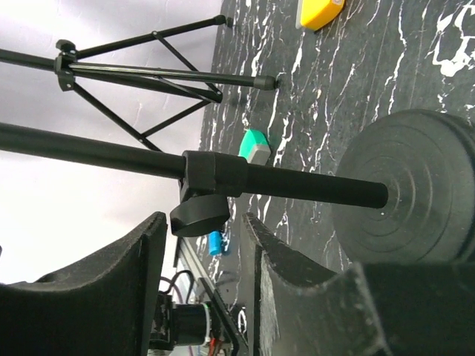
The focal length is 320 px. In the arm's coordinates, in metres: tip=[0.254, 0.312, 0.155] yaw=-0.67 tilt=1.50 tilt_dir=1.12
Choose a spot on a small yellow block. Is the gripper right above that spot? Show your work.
Small yellow block: at (315, 18)
Where the gripper would land: (201, 219)
Error right in the picture ≈ -0.023 m (measured in the arm's xy plane; from this camera angle, the point appears right of the landing spot)
Error up in the picture ≈ 0.221 m
Picture right, in the arm's axes = (cos(yaw), sin(yaw)) = (cos(-0.67), sin(-0.67)) = (0.784, -0.621)
Picture up, in the arm's axes = (-sin(yaw), cos(yaw)) = (0.621, 0.784)
Move = error right × picture right + error up × picture up = -0.023 × (0.784, -0.621) + 0.221 × (0.621, 0.784) = (0.119, 0.188) m
New position = tip + move = (0.254, 0.312) + (0.119, 0.188) = (0.373, 0.500) m
Distance to move = √(0.119² + 0.188²) = 0.222 m
Lined up (within 0.02 m)? 0.222 ≥ 0.02, so no
